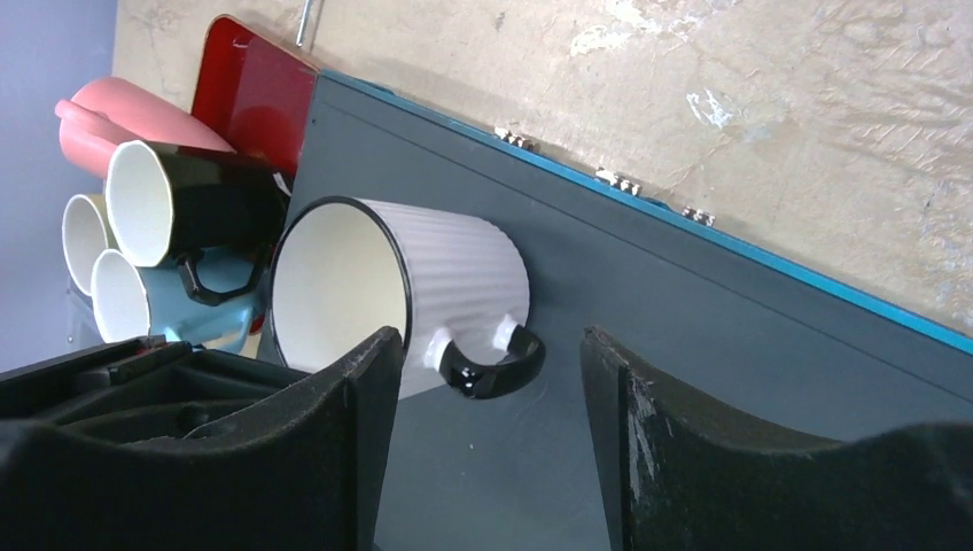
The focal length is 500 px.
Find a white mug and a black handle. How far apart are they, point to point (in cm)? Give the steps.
White mug: pixel (410, 269), depth: about 18.6 cm
Black handle: pixel (481, 381), depth: about 18.1 cm
Difference across the image: about 4.9 cm
Depth difference = 18.6 - 18.1 = 0.5 cm
Straight-line distance = sqrt(difference across the image^2 + depth difference^2) = sqrt(4.9^2 + 0.5^2) = 4.9 cm
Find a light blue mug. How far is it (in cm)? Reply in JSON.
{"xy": [143, 304], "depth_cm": 35.4}
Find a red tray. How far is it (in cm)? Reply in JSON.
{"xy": [255, 85], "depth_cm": 42.4}
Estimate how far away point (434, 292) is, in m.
0.191
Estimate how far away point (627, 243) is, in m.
0.238
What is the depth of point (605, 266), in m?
0.246
